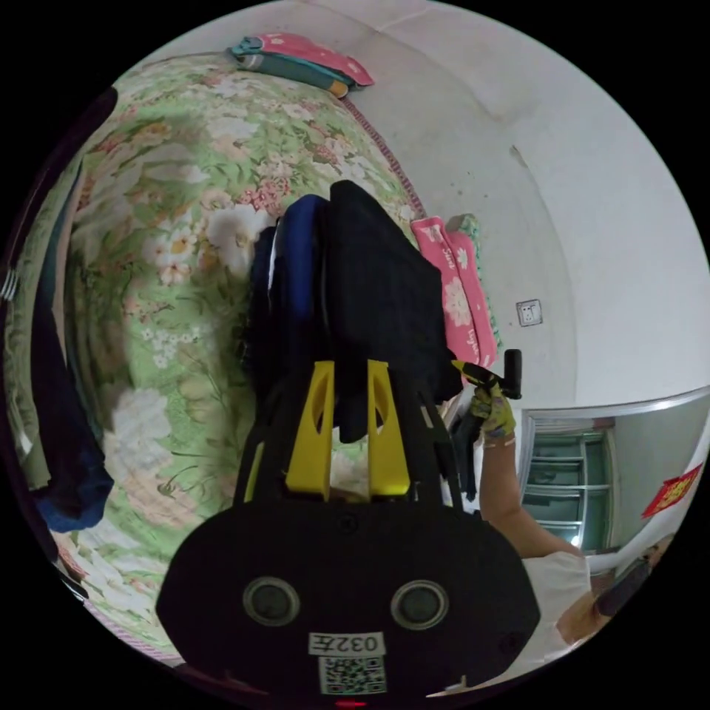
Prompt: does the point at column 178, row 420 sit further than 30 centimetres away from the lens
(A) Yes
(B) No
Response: B

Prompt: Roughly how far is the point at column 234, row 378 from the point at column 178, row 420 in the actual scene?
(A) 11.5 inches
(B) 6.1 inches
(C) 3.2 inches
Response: C

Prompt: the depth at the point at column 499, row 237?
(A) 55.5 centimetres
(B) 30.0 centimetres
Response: A

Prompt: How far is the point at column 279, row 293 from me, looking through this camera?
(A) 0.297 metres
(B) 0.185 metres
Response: B

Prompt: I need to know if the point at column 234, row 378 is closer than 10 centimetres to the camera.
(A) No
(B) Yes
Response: A

